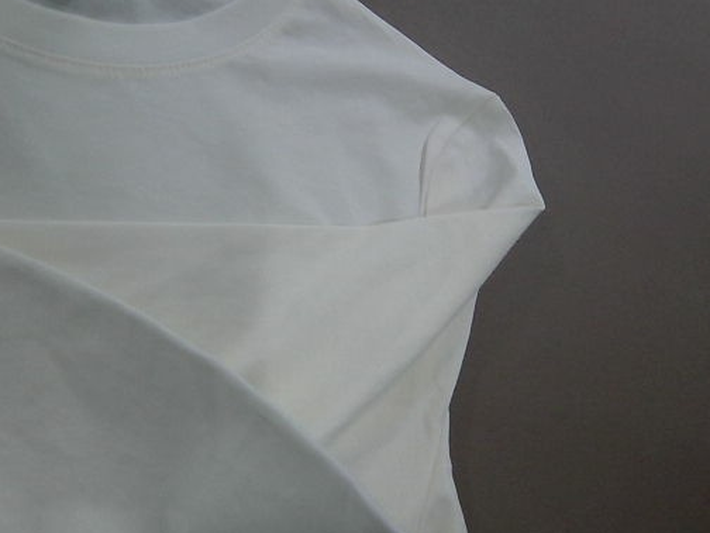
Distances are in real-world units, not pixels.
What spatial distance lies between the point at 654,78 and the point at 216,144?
27.8cm

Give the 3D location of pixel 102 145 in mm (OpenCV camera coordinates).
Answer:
(-106, -51, 279)

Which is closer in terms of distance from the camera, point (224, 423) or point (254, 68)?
point (224, 423)

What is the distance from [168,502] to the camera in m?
0.24

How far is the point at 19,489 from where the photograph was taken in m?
0.24

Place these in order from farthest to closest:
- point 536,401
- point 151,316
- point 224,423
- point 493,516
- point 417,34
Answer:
1. point 417,34
2. point 536,401
3. point 493,516
4. point 151,316
5. point 224,423

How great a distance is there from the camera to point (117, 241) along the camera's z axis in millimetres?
271

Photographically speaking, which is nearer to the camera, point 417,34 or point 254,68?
point 254,68

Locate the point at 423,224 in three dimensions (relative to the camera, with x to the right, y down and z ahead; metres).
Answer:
(0.033, -0.020, 0.316)

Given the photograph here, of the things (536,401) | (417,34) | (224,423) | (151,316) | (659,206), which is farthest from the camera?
(659,206)

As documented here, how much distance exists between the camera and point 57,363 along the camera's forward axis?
251 millimetres

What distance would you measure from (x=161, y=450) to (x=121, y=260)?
0.08m

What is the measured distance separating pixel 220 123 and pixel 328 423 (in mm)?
142

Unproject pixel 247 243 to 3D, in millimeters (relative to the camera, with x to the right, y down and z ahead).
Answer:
(-47, -10, 289)

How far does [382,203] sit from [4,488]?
0.19 m

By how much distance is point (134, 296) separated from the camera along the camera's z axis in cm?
26.7

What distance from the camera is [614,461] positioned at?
1.053 feet

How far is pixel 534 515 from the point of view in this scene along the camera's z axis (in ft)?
0.98

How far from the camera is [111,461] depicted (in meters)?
0.25

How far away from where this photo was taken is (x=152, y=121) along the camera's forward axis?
0.29m

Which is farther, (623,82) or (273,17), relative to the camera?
(623,82)

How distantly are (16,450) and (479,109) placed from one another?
0.851ft

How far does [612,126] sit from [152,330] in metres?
0.28
